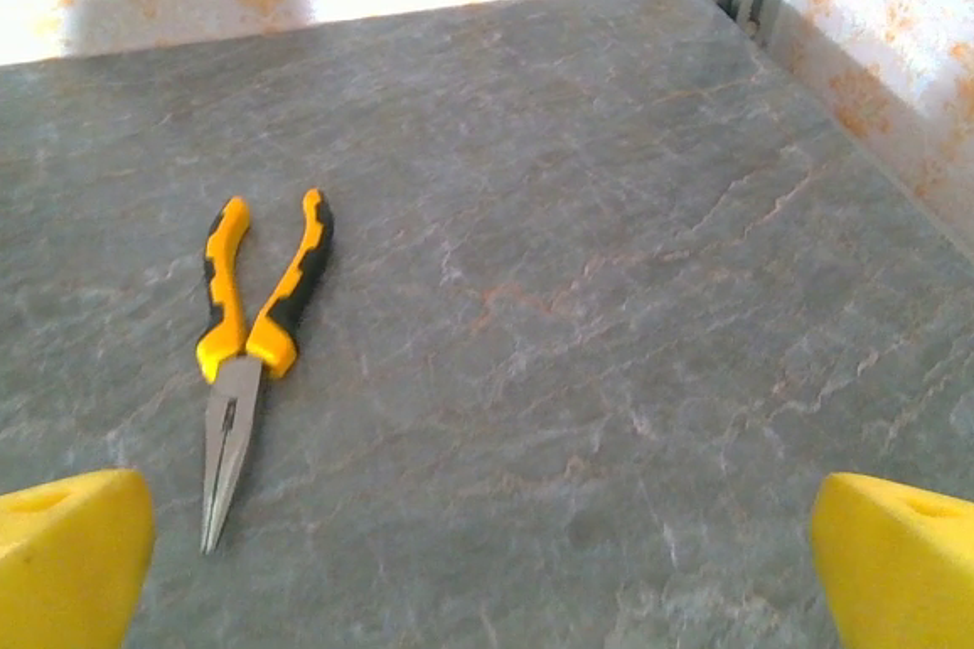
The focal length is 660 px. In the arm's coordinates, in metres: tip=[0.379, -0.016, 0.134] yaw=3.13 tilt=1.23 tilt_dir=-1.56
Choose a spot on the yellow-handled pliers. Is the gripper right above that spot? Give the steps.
Yellow-handled pliers: at (233, 354)
Where the gripper would land: below the picture
Gap right in the picture ≈ -0.099 m
Gap up in the picture ≈ 0.106 m
Picture right, in the arm's axes = (cos(yaw), sin(yaw)) = (cos(3.13), sin(3.13)) = (-1.000, 0.012)
Picture up, in the arm's axes = (-sin(yaw), cos(yaw)) = (-0.012, -1.000)
Move = gap right * picture right + gap up * picture up = -0.099 * (-1.000, 0.012) + 0.106 * (-0.012, -1.000) = (0.098, -0.107) m
Goal = tip + move = (0.379, -0.016) + (0.098, -0.107) = (0.477, -0.123) m
Distance to move = sqrt(0.098^2 + (-0.107)^2) = 0.145 m
Lined up (within 0.02 m)? 0.145 >= 0.02, so no
